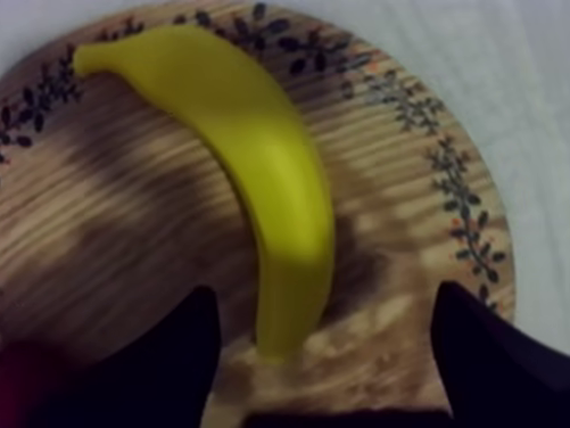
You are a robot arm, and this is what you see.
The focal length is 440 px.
Give me the range from the camera to the point at (286, 143). In cm, please.
15.3 cm
Straight-line distance, the point at (269, 31) to the point at (519, 62)? In cm, please.
13.8 cm
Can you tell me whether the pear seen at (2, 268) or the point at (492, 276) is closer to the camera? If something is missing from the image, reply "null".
null
distance from camera to the board seen at (109, 228)? In cm, please. If something is missing from the image, reply "null".
18.7 cm
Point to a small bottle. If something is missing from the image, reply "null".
null
Point to a banana. If something is missing from the image, reply "null".
(267, 194)
